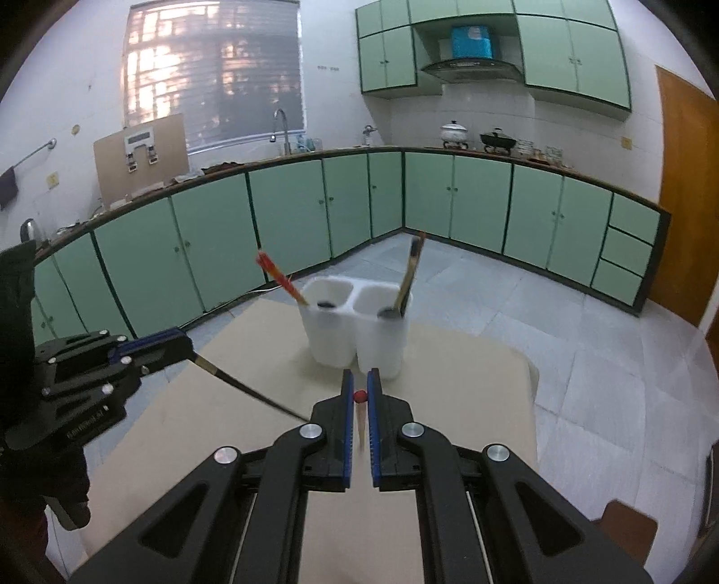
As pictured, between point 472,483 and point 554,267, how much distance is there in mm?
2031

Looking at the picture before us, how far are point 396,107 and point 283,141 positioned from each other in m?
1.383

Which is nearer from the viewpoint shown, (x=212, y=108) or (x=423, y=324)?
(x=423, y=324)

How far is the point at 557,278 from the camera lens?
1.581 metres

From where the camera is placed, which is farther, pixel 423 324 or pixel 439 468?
pixel 423 324

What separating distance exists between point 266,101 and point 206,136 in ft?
1.776

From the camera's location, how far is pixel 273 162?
1.328 m

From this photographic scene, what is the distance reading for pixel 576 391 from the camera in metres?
0.855

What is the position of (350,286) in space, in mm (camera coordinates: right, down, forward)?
(-12, -27, 386)

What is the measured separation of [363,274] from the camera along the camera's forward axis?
5.837 ft

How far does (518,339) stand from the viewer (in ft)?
3.838

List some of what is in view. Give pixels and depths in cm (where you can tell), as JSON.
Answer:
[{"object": "beige board", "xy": [472, 359], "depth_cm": 41.6}, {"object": "dark chopstick", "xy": [242, 387]}]

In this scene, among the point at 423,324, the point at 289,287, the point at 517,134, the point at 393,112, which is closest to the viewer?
the point at 289,287

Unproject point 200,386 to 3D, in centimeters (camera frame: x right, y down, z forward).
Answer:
(-26.5, 13.4, 39.0)

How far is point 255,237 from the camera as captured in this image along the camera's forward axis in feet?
4.742

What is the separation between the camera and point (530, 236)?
5.296 feet

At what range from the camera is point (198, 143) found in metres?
1.375

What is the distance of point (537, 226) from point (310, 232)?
1537 mm
